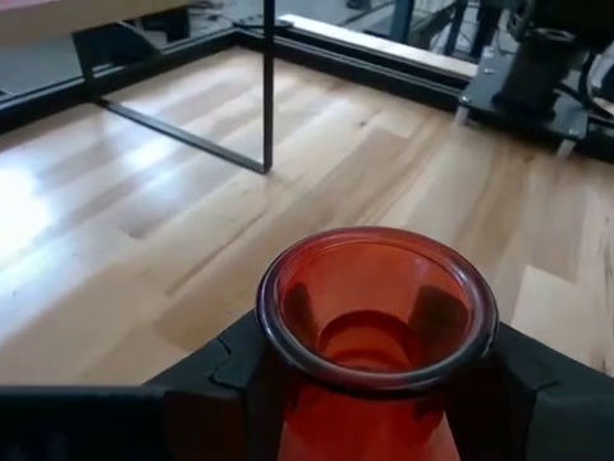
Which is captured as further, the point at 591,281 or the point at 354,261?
the point at 591,281

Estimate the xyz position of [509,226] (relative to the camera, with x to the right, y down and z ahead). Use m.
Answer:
(0.156, -0.003, 0.310)

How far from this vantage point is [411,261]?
0.291ft

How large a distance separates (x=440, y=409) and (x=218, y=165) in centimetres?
29.9

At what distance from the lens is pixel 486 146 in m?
0.405

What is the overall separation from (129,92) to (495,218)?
14.52 inches

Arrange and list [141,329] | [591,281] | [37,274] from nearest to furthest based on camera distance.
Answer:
[141,329], [37,274], [591,281]

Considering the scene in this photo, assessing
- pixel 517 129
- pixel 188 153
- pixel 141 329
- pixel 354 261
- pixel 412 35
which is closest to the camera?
pixel 354 261

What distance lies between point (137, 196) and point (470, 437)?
282 mm

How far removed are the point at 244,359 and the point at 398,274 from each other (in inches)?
1.58

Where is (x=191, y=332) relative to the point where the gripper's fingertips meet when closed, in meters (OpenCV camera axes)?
(-0.077, 0.034, 0.113)

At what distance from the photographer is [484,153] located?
0.393m

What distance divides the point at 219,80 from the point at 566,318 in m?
0.410

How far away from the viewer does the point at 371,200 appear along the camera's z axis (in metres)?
0.322

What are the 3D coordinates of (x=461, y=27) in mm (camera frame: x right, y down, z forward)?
(806, -1060, 2119)

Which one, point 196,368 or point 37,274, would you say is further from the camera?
point 37,274

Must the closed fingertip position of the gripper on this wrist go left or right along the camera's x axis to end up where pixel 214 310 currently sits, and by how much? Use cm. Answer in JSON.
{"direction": "left", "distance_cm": 6.7}

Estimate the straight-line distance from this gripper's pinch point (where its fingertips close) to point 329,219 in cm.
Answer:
19.3

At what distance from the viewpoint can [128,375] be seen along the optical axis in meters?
0.201

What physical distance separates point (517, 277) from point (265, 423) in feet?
0.818

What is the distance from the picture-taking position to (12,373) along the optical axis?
0.199 metres

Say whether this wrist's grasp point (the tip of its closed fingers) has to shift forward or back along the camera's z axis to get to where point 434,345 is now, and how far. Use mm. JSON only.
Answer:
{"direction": "back", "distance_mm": 19}

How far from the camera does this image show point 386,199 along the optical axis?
0.325m

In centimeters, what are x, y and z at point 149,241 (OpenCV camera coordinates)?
(-10.1, 0.7, 27.1)

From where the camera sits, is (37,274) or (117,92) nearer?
(37,274)

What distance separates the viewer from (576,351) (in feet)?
0.744

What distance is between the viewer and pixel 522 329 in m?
0.236
